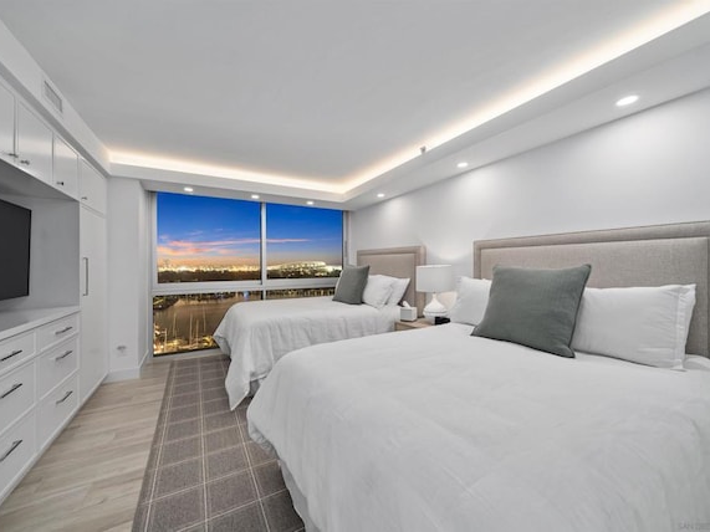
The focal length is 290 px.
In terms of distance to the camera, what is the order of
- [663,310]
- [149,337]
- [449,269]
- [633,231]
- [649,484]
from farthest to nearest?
[149,337], [449,269], [633,231], [663,310], [649,484]

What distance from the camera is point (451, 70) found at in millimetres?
1917

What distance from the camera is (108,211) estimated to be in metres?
3.08

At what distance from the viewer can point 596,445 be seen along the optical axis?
84 centimetres

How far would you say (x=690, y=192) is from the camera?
1.85 m

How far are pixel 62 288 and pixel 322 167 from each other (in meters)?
2.83

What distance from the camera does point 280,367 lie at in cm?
157

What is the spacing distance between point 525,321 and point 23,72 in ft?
10.5

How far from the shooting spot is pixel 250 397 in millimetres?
2830

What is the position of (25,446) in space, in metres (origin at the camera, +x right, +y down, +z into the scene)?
(-1.86, 1.02, 1.57)

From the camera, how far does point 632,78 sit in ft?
5.64

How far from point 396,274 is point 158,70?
3.23 m

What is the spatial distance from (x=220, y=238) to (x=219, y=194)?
2.31 ft

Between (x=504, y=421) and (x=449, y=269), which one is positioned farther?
(x=449, y=269)

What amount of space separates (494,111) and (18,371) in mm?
3588

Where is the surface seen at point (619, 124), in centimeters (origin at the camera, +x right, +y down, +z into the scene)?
(184, -99, 215)

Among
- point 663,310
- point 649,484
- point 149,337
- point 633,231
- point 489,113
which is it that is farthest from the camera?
point 149,337

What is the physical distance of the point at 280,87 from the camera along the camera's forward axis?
2.04m

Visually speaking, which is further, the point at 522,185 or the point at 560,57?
the point at 522,185

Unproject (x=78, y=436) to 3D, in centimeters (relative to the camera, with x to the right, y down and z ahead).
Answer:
(-200, 123, 203)

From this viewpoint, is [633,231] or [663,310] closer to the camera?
[663,310]

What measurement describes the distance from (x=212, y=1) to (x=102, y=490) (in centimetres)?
261

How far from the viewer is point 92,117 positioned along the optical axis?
233 centimetres
